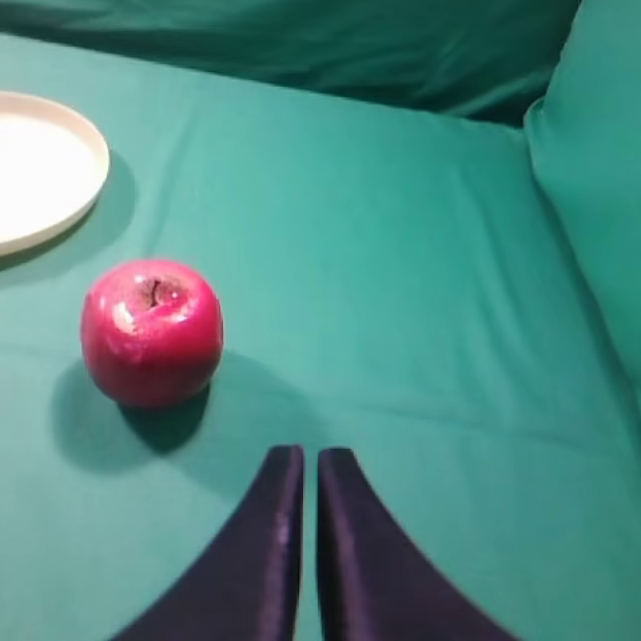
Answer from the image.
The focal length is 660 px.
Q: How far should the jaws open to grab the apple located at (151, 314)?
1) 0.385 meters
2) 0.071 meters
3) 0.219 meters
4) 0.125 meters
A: 2
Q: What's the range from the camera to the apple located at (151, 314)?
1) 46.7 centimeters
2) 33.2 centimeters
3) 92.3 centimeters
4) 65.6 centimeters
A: 2
